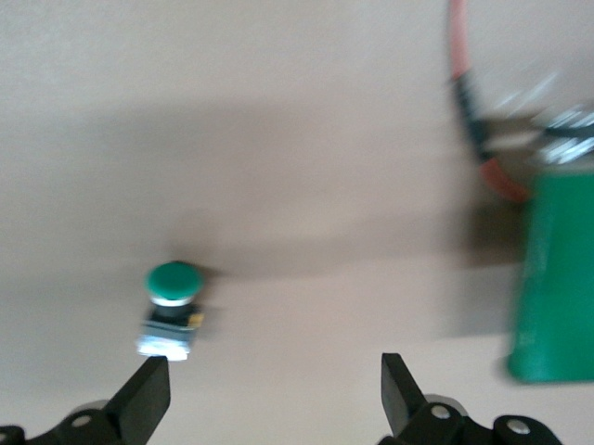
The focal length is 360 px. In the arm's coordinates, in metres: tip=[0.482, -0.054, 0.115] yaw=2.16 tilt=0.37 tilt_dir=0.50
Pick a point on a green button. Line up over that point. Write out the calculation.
Green button: at (176, 280)
Going straight down, the gripper lands at: (290, 237)
Error right in the image ≈ -0.085 m
Error up in the image ≈ -0.025 m
Image right, in the arm's axes = (cos(yaw), sin(yaw)) = (cos(2.16), sin(2.16)) = (-0.556, 0.831)
Image up, in the arm's axes = (-sin(yaw), cos(yaw)) = (-0.831, -0.556)
Move = error right × image right + error up × image up = -0.085 × (-0.556, 0.831) + (-0.025) × (-0.831, -0.556) = (0.068, -0.057) m
New position = tip + move = (0.482, -0.054) + (0.068, -0.057) = (0.550, -0.111) m
Length of the move = √(0.068² + (-0.057)²) = 0.089 m
Lined up before the move (within 0.02 m)? 0.089 ≥ 0.02, so no
